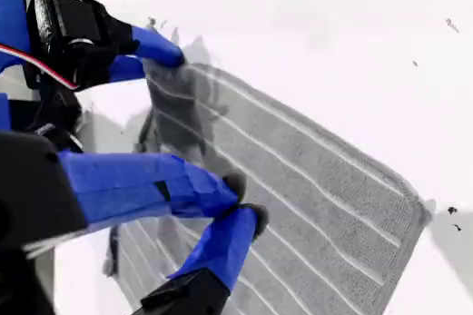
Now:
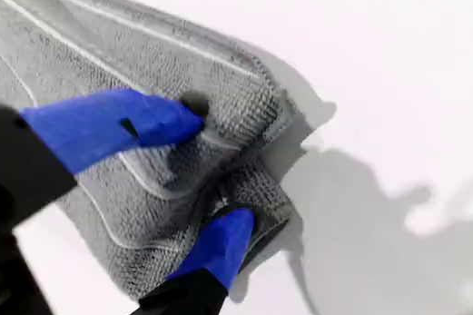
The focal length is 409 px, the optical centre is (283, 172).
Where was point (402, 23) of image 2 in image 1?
out of view
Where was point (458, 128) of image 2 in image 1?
out of view
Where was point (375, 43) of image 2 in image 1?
out of view
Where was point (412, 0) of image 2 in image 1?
out of view
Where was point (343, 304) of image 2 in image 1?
out of view
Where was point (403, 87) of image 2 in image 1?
out of view
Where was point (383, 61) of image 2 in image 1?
out of view
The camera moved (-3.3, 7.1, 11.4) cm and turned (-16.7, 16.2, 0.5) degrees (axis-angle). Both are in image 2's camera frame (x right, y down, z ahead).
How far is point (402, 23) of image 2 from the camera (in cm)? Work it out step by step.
In image 1: out of view, so can't triangulate
Depth ≈ 11.8 cm
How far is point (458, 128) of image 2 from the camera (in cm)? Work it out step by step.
In image 1: out of view, so can't triangulate
Depth ≈ 12.1 cm
